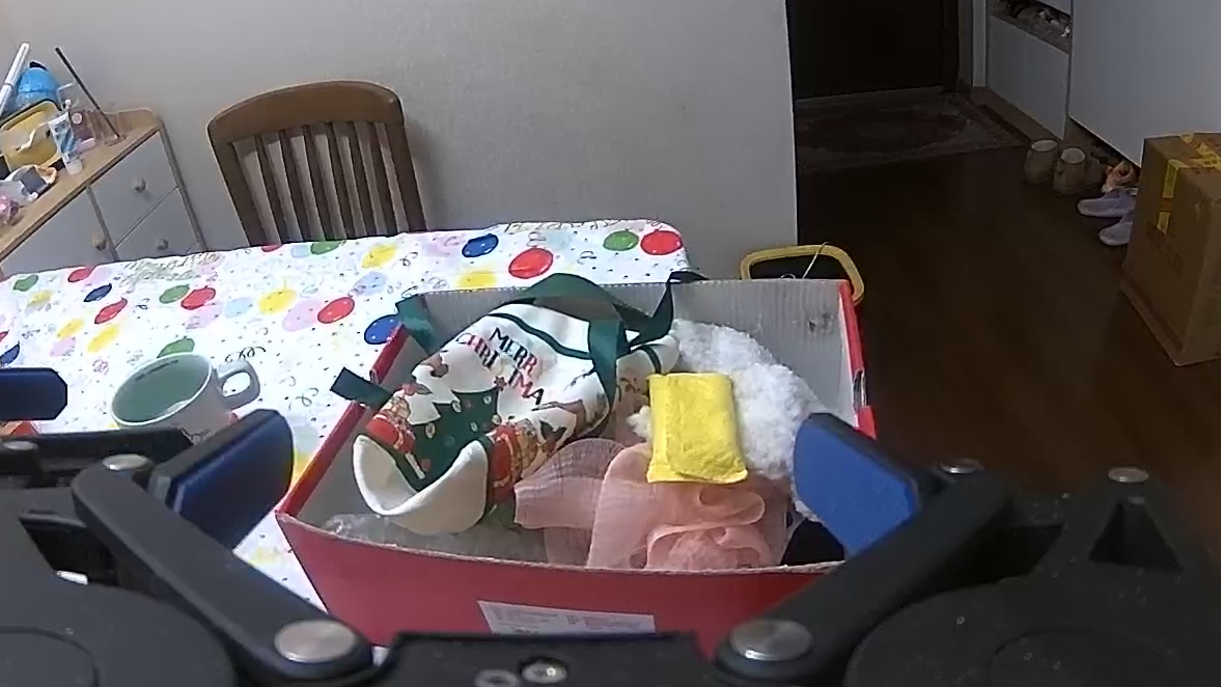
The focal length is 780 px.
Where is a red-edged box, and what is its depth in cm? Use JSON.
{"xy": [387, 592], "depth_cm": 32.4}
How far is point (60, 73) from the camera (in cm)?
138.7
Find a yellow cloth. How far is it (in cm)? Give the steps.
Location: (693, 409)
Endpoints: (652, 427), (737, 429)
Apparent size = √((737 - 652)² + (429 - 427)²) = 85 px
Physical size ≈ 3.8 cm
Distance from the camera = focal length × physical size / apparent size = 780 × 3.8 / 85 = 34.9 cm
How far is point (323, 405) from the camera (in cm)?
57.4
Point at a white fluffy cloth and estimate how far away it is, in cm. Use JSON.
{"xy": [773, 400], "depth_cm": 33.8}
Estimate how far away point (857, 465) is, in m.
0.110
